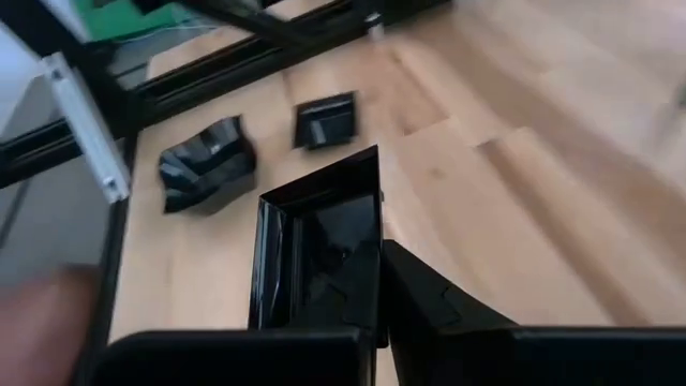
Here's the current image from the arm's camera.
The estimated depth of the square black plate at pixel (319,241) from the camera is 13.4 cm.
In reality, the wavy plate at pixel (209,165) is 8.3 cm wide.
